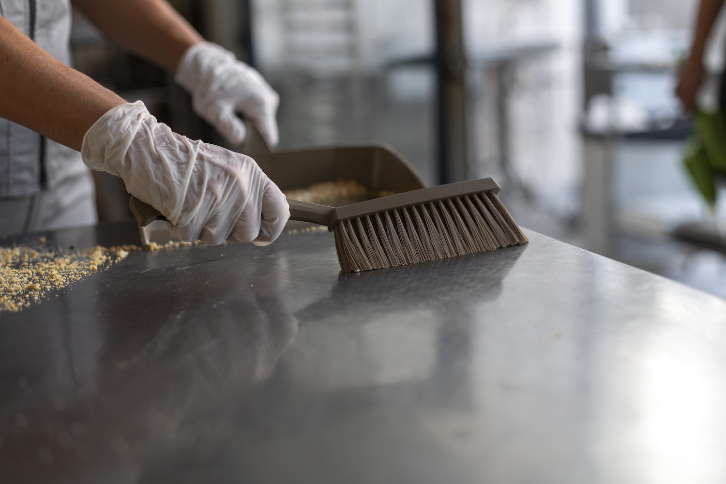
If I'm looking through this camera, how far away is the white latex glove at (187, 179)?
58.5 cm
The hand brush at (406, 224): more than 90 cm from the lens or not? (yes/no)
no
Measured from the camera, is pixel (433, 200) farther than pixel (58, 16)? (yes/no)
no
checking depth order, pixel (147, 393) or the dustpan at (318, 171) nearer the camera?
pixel (147, 393)
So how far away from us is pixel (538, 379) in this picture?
45.5 cm
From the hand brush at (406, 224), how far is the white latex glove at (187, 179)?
16.5 cm
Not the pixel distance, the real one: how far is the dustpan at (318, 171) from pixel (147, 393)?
41.1 cm
